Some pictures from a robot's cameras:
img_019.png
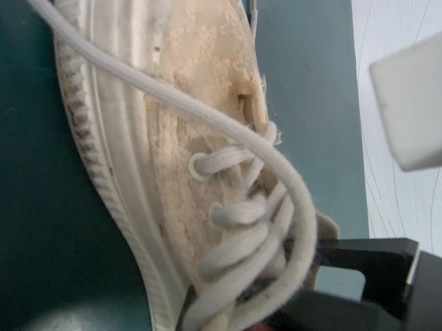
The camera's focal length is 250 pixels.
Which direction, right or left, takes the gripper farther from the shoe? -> right
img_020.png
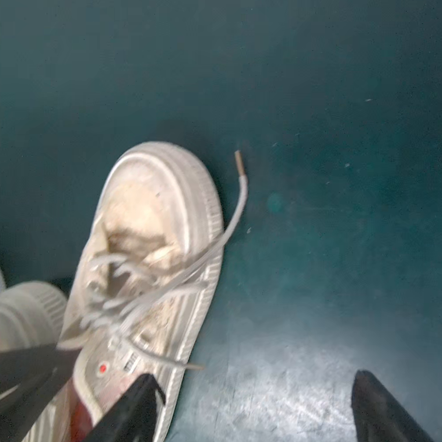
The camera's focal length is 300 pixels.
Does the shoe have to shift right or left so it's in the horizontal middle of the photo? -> right
